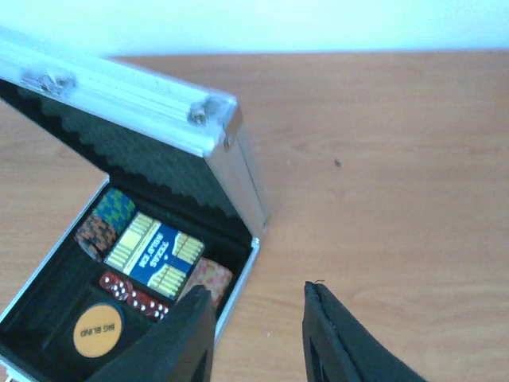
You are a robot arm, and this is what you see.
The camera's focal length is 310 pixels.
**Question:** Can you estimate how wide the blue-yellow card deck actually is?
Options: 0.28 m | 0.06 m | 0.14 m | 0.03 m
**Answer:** 0.06 m

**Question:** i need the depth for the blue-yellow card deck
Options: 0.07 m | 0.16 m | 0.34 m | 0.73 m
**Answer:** 0.34 m

